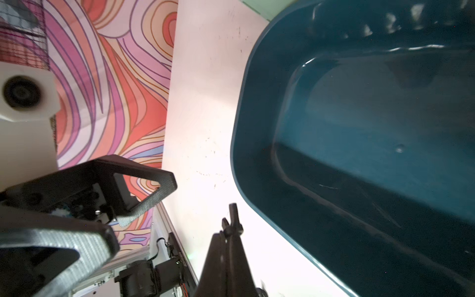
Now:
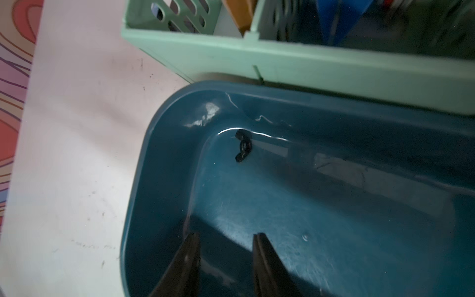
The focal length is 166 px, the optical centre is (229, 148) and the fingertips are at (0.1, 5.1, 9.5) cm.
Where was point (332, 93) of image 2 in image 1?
out of view
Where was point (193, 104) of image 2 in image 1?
[280, 33]
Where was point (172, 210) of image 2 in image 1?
[262, 134]
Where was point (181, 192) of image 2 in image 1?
[269, 121]
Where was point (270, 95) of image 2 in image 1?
out of view
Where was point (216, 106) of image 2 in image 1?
[300, 33]
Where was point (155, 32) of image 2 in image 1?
out of view
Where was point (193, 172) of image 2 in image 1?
[280, 106]
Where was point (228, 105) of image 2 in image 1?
[312, 27]
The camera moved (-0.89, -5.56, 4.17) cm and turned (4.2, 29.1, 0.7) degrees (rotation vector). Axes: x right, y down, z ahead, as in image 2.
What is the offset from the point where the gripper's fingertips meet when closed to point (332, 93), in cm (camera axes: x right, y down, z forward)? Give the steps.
Match in image 1: out of view, so can't triangulate
Depth ~ 7.8 cm
Right of the camera ~ 4.9 cm
Down from the camera ~ -2.4 cm
From the fingertips = (right, down, depth) - fingertips = (4.9, -2.4, 7.8) - (0.1, 5.1, 9.5) = (4.8, -7.5, -1.7) cm
Would the fingertips close on that exact spot? no
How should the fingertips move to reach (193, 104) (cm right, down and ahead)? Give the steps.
Match in image 1: (280, 33)
Lens distortion: small, but non-square pixels can throw off triangulation
Depth ~ 12.5 cm
Right of the camera ~ -2.7 cm
Down from the camera ~ -3.1 cm
From the fingertips = (right, down, depth) - fingertips = (-2.7, -3.1, 12.5) - (0.1, 5.1, 9.5) = (-2.8, -8.2, 3.0) cm
Would the fingertips close on that exact spot? no
